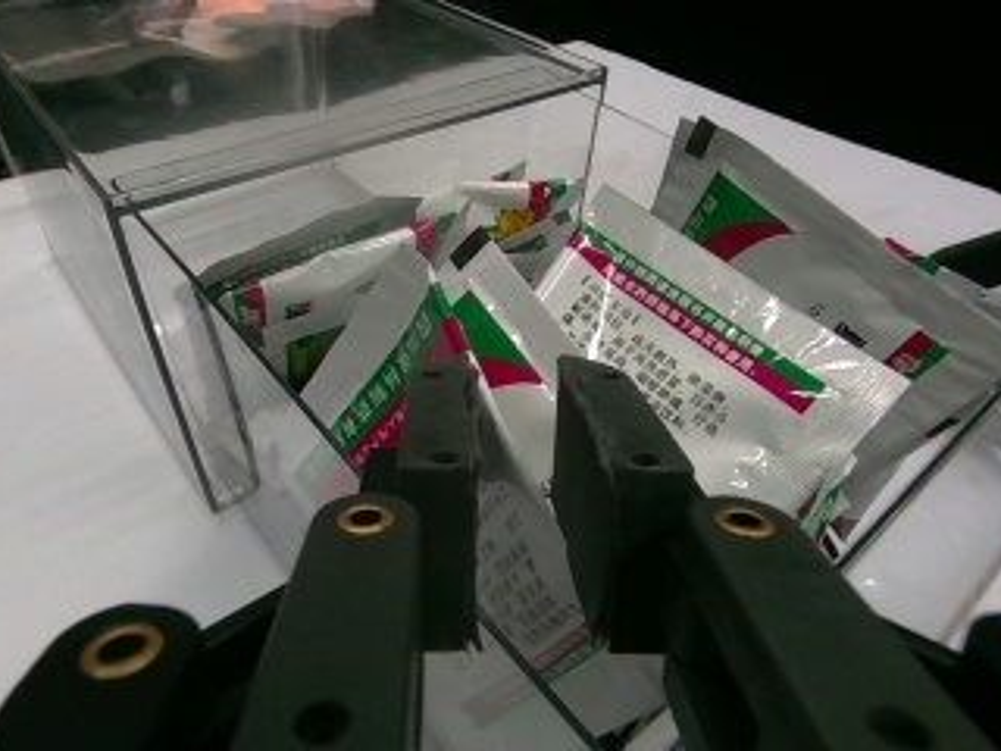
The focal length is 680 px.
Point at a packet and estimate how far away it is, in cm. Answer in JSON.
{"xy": [767, 395], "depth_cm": 12.9}
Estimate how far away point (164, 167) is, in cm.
15.6
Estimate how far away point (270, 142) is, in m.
0.171
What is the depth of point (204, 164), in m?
0.159
